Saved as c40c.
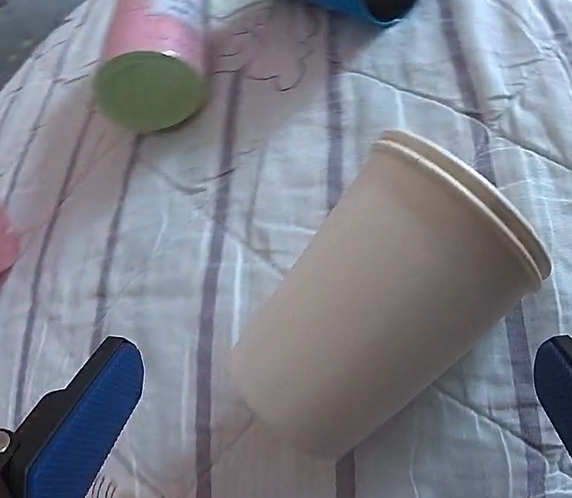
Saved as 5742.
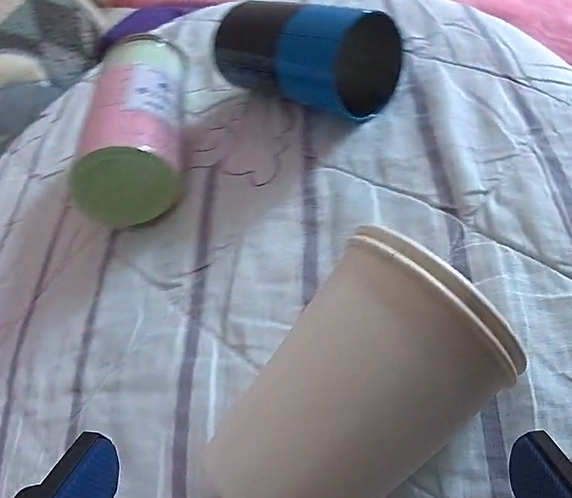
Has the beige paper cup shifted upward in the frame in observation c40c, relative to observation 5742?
yes
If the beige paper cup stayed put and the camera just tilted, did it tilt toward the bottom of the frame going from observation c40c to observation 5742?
no
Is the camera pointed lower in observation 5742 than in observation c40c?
no
